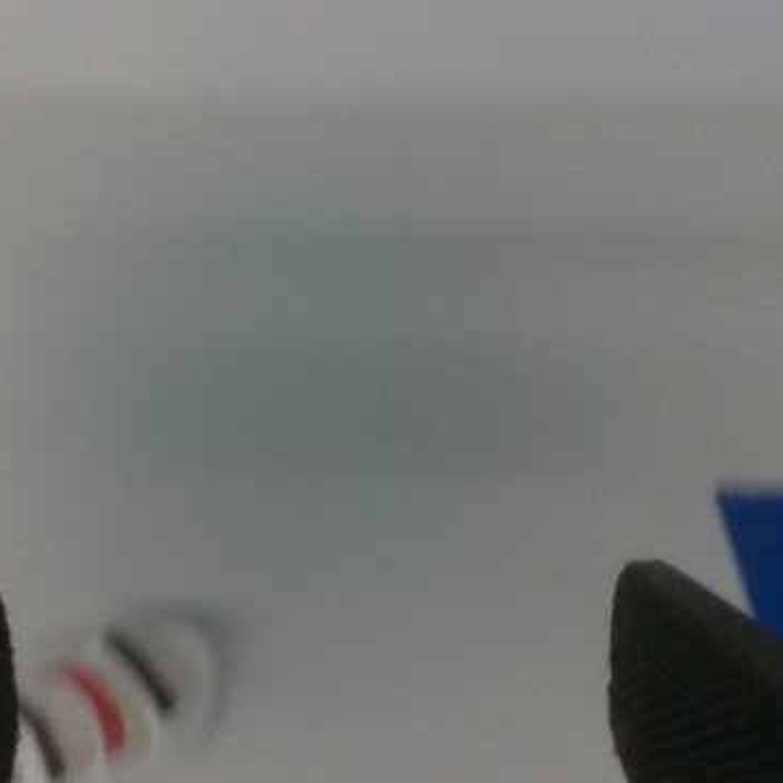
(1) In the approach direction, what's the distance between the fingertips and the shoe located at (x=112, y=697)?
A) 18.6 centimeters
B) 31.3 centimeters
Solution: A) 18.6 centimeters
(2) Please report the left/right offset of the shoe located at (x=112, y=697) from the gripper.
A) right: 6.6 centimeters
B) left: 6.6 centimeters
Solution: B) left: 6.6 centimeters
